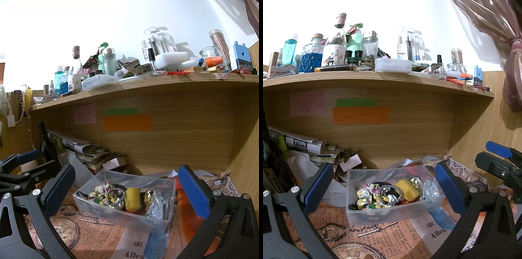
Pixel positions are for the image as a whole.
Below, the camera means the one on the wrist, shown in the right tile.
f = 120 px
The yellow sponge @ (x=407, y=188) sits 274 millimeters from the camera.
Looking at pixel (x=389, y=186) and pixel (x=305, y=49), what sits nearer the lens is pixel (x=305, y=49).
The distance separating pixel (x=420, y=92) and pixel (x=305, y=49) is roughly 406 millimeters.
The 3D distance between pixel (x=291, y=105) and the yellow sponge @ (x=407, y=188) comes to 464 millimeters.
